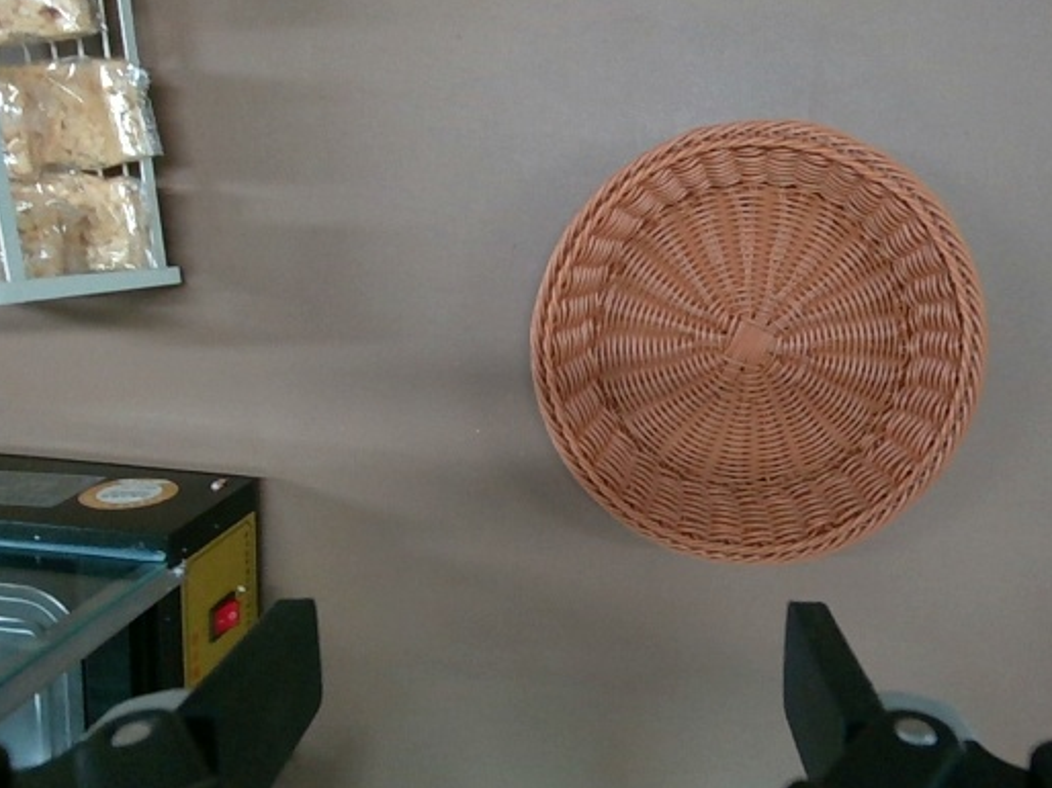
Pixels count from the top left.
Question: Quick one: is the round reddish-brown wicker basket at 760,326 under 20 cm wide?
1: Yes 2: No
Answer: 2

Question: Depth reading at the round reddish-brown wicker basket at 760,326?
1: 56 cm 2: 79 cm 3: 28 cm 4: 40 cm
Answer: 1

